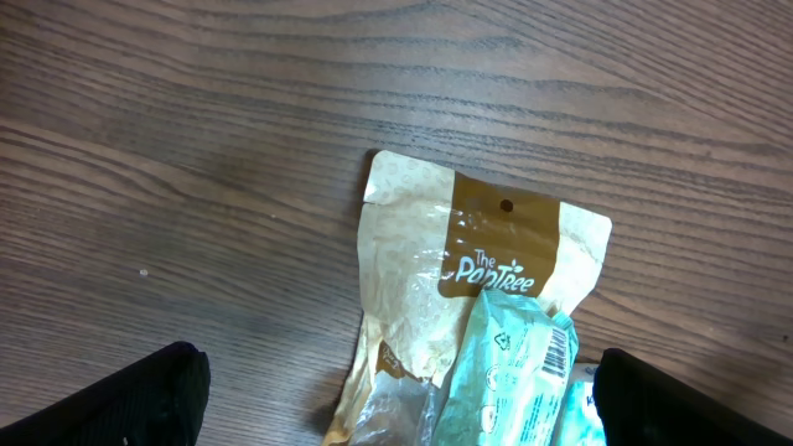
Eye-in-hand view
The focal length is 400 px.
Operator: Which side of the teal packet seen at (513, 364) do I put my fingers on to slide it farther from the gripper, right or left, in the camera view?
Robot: Left.
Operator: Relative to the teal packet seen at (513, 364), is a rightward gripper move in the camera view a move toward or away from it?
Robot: Toward.
